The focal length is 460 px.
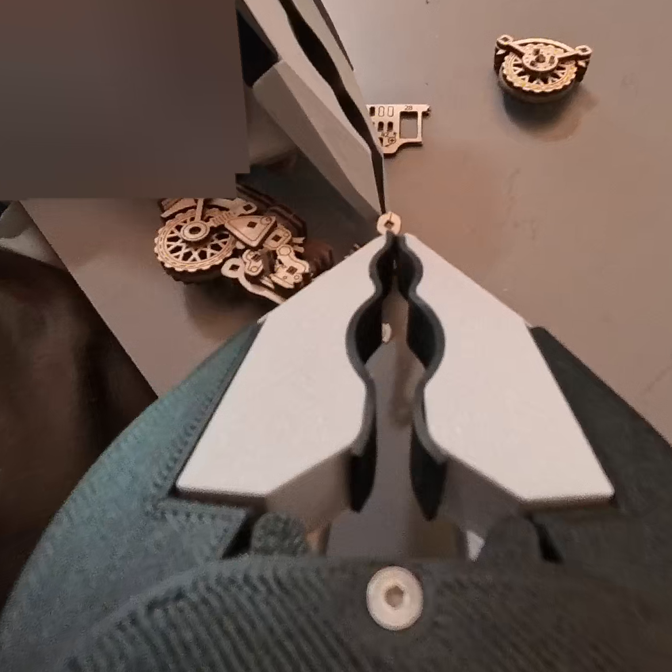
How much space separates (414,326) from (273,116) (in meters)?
0.093

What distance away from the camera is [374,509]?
0.178 metres

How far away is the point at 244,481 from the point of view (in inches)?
2.79

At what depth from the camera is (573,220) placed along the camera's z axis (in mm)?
189

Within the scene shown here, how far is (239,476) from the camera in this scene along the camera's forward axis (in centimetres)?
7.2

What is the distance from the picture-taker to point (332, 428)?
0.076 m

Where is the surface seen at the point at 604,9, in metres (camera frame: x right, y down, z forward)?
(0.143, -0.174, 0.210)

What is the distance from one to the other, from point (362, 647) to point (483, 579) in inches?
0.57

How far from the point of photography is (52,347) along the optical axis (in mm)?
216

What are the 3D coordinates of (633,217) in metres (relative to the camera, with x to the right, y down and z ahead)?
(0.132, -0.052, 0.184)

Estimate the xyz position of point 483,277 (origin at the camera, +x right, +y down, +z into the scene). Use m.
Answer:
(0.064, -0.026, 0.190)

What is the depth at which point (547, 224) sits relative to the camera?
7.50 inches

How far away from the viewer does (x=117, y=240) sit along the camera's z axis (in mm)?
223

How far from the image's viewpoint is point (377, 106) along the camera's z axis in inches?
8.47
